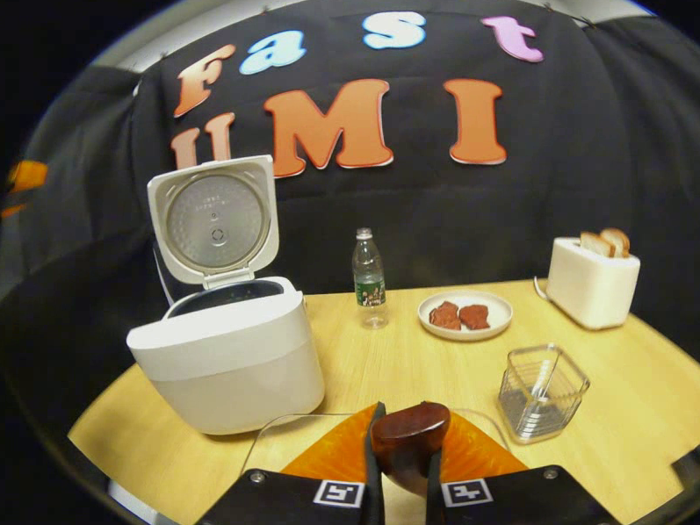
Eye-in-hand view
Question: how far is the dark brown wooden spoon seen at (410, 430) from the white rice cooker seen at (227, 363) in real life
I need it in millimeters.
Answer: 259mm

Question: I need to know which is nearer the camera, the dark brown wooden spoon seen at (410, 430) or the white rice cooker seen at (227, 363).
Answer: Should be the dark brown wooden spoon.

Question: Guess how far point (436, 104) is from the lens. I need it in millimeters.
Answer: Approximately 644mm.

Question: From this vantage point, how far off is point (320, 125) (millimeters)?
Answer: Looks like 713mm.

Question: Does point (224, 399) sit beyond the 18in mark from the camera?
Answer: nope

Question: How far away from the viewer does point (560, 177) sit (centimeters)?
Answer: Its depth is about 62.7cm.

